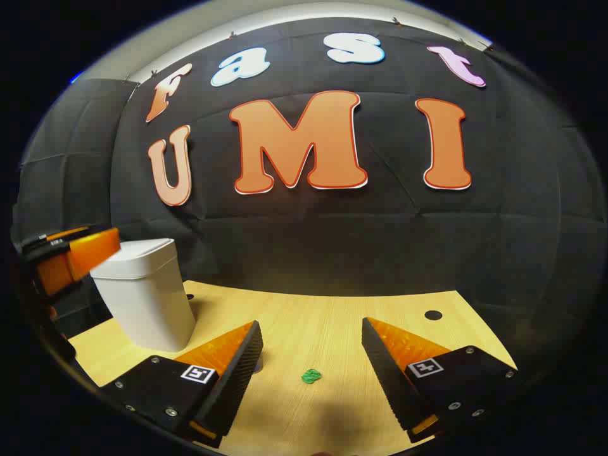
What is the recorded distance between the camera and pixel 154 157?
1.943 ft

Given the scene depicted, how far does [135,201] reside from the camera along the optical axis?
691 mm

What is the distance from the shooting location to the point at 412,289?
577 mm

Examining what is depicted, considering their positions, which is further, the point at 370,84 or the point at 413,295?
the point at 413,295

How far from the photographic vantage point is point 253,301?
64.6 centimetres

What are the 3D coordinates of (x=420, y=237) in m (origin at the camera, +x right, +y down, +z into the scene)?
(0.332, 0.030, 0.519)

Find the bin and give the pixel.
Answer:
(146, 297)

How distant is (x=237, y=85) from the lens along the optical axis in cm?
47.4

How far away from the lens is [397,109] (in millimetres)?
420

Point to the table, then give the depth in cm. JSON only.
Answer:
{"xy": [341, 316], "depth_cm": 53.0}

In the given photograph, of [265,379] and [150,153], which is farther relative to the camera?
[150,153]

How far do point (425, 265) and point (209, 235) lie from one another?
28.28 inches

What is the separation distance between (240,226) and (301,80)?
53.9cm

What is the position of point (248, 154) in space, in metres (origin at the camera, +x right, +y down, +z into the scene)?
(-0.158, -0.240, 0.536)

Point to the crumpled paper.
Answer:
(311, 376)

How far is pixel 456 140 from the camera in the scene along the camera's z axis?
40.2 cm

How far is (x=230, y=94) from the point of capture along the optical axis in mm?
487

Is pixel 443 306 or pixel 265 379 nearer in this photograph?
pixel 265 379

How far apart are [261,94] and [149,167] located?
545 millimetres

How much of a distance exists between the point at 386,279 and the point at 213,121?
0.79 metres
